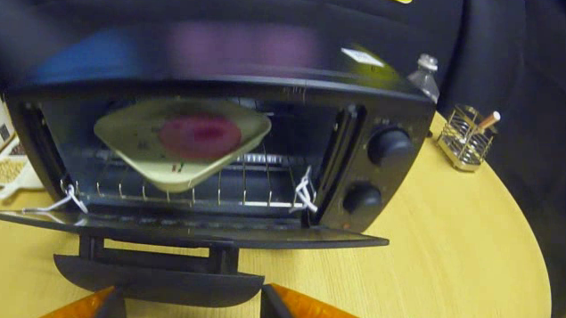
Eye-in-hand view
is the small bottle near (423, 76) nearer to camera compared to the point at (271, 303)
nope
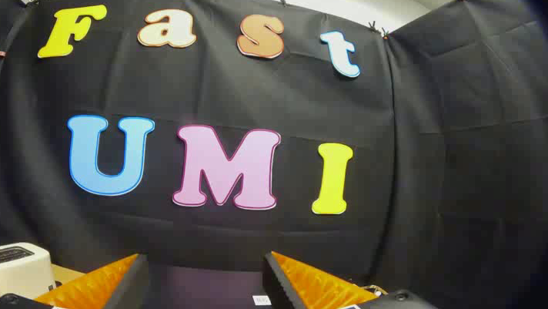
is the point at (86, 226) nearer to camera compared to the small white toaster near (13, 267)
nope
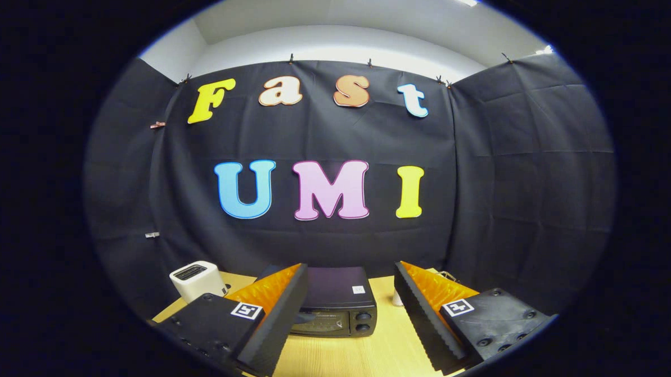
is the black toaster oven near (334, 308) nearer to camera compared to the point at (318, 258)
yep
